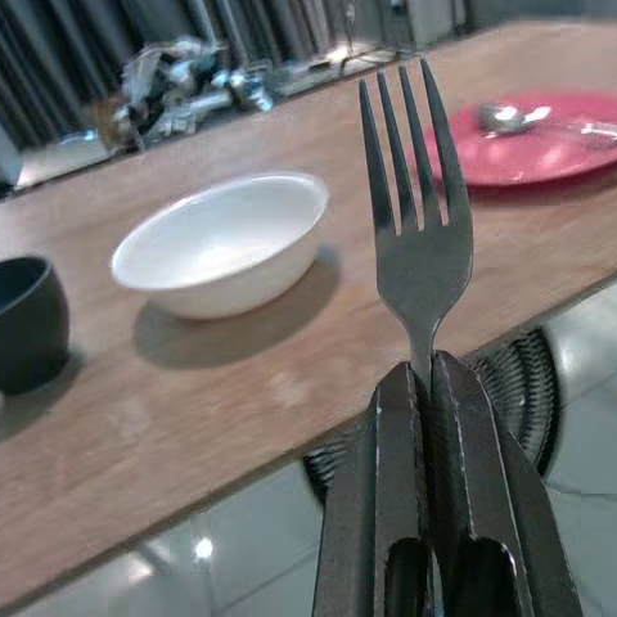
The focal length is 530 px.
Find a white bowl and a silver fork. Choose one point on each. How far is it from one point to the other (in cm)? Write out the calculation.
White bowl: pixel (228, 247), depth ≈ 41.2 cm
Silver fork: pixel (424, 264), depth ≈ 12.2 cm
Gap in the image plane ≈ 13.3 cm
Depth gap = 41.2 - 12.2 = 29.0 cm
Straight-line distance = sqrt(gap in the image plane^2 + depth gap^2) = sqrt(13.3^2 + 29.0^2) = 31.9 cm
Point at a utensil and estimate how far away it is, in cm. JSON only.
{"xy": [499, 118], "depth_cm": 50.9}
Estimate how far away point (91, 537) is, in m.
0.23
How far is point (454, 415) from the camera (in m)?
0.08
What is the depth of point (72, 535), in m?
0.24
